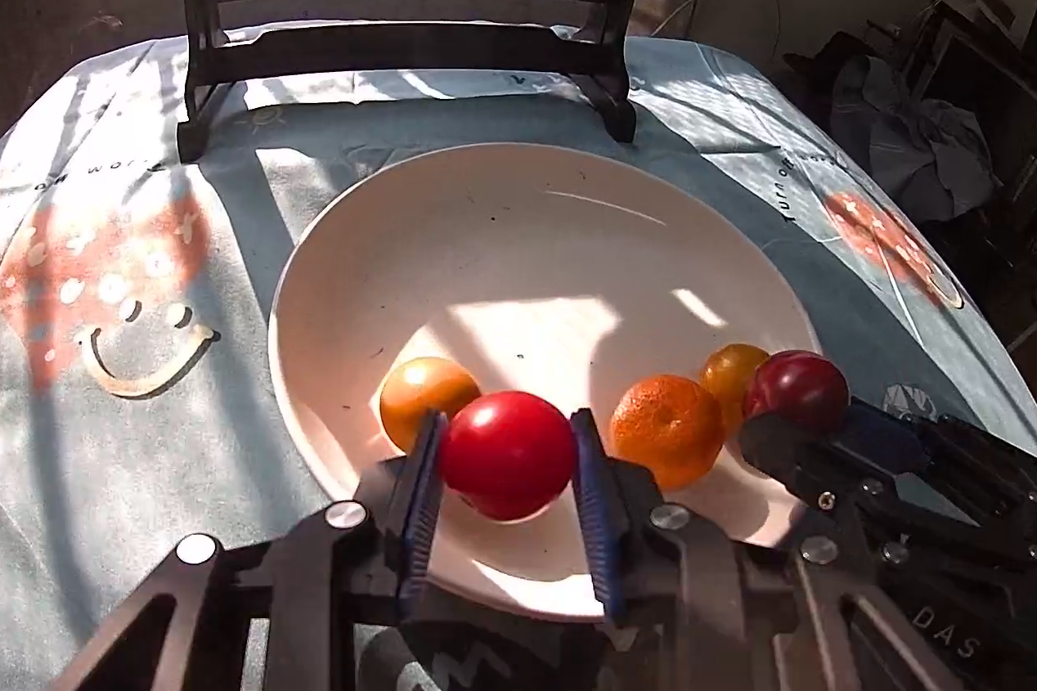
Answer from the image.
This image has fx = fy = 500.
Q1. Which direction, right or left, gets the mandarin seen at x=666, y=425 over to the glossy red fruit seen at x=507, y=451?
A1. Left.

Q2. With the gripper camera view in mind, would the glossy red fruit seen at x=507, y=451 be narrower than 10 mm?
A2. No.

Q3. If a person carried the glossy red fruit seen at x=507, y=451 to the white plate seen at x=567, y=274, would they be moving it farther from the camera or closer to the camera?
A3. Farther.

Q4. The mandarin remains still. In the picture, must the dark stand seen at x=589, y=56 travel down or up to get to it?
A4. Down.

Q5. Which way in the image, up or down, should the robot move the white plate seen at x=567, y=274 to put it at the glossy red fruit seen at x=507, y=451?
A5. Down.

